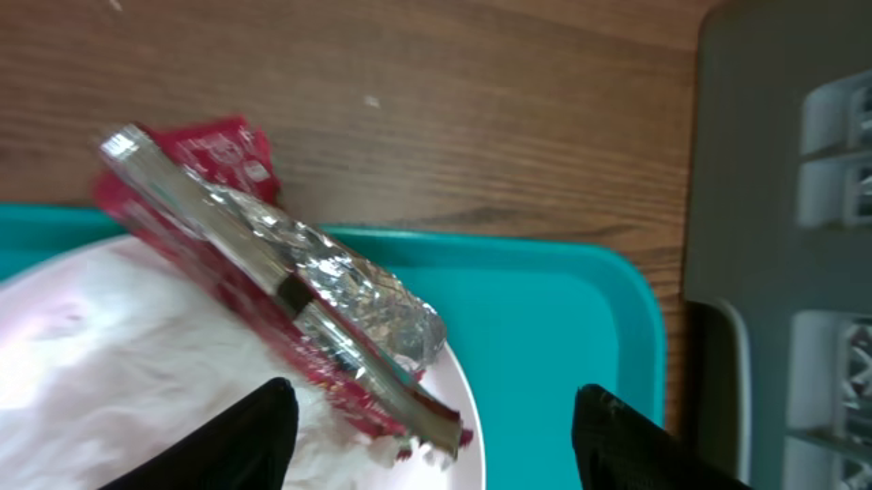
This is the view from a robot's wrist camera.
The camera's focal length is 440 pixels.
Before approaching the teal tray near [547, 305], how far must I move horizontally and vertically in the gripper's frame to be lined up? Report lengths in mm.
52 mm to the right, 43 mm down.
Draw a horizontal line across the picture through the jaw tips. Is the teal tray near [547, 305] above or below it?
Above.
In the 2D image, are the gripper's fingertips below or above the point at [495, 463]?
Above.
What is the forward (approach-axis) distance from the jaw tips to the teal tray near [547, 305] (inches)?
Approximately 4 in.
